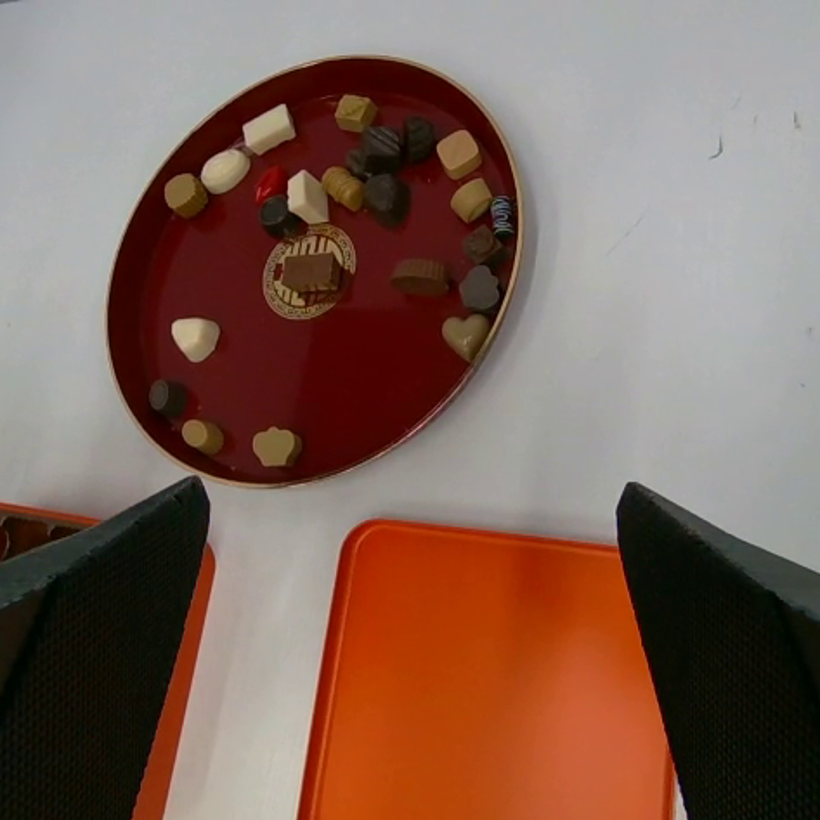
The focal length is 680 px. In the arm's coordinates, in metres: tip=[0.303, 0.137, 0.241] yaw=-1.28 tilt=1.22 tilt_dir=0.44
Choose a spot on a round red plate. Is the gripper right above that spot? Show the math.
Round red plate: pixel (356, 377)
Spot straight below the gripper: (571, 577)
Error right in the image ≈ -0.124 m
Error up in the image ≈ 0.123 m
Image right, in the arm's axes = (cos(yaw), sin(yaw)) = (cos(-1.28), sin(-1.28)) = (0.287, -0.958)
Image up, in the arm's axes = (-sin(yaw), cos(yaw)) = (0.958, 0.287)
Move = error right · image right + error up · image up = -0.124 · (0.287, -0.958) + 0.123 · (0.958, 0.287) = (0.082, 0.154) m
Goal = tip + move = (0.303, 0.137) + (0.082, 0.154) = (0.385, 0.291) m
Distance to move = √(0.082² + 0.154²) = 0.174 m
Lined up (within 0.02 m)? 0.174 ≥ 0.02, so no
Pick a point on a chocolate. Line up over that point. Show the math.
Chocolate: pixel (387, 195)
Spot straight below the gripper: (571, 577)
Error right in the image ≈ -0.098 m
Error up in the image ≈ 0.235 m
Image right, in the arm's axes = (cos(yaw), sin(yaw)) = (cos(-1.28), sin(-1.28)) = (0.287, -0.958)
Image up, in the arm's axes = (-sin(yaw), cos(yaw)) = (0.958, 0.287)
Move = error right · image right + error up · image up = -0.098 · (0.287, -0.958) + 0.235 · (0.958, 0.287) = (0.197, 0.161) m
Goal = tip + move = (0.303, 0.137) + (0.197, 0.161) = (0.500, 0.298) m
Distance to move = √(0.197² + 0.161²) = 0.254 m
Lined up before the move (within 0.02 m)? 0.254 ≥ 0.02, so no
